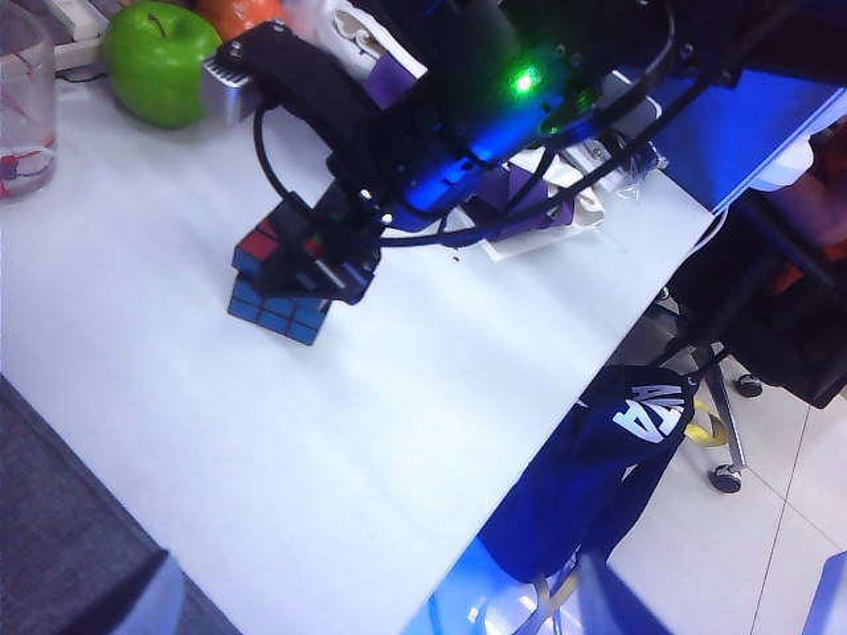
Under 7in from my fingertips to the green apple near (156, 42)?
Nope.

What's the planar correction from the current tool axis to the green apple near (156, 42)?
Left 7.0in and up 1.8in.

